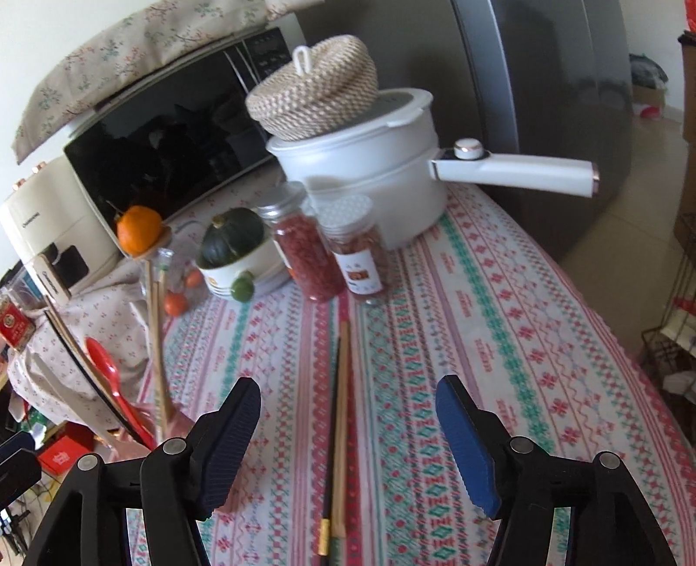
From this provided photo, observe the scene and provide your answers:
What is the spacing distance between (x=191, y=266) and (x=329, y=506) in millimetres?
462

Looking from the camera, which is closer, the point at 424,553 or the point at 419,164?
the point at 424,553

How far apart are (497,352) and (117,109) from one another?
0.67m

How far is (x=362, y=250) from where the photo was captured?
330 mm

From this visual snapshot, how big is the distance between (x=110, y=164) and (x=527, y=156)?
651mm

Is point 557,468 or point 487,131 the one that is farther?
point 487,131

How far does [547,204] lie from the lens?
0.57m

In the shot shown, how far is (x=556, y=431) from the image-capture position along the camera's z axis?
8.09 inches

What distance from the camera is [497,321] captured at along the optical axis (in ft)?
1.02

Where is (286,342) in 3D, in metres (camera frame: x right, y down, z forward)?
(-0.078, 0.062, 0.384)

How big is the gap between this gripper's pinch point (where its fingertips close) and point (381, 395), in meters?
0.18

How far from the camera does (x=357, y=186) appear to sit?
0.37 m

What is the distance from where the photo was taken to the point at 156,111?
41.8 centimetres

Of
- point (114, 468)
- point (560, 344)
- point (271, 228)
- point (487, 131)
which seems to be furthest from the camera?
point (487, 131)

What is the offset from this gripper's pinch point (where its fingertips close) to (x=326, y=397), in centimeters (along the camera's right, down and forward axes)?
(-2.5, 7.1, 18.3)

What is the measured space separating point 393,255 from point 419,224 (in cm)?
5.7

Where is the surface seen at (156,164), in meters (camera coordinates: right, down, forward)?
(-0.350, -0.231, 0.468)

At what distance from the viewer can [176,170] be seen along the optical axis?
49.7cm

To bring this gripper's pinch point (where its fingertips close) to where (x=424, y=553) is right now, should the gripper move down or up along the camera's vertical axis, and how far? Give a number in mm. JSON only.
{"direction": "down", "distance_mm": 157}

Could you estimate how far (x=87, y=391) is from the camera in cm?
54.2

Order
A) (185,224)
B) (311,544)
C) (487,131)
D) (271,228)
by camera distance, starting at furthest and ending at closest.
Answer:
(185,224) → (487,131) → (271,228) → (311,544)

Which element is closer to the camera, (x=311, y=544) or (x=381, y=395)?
(x=311, y=544)

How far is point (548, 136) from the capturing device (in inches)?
18.86

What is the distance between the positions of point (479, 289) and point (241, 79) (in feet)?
1.74

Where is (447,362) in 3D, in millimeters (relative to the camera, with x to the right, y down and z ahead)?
(96, 68, 298)

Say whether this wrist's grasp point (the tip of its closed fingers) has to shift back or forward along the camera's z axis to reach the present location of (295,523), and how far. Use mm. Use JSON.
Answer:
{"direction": "forward", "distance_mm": 90}

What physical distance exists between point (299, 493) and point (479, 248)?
0.36m
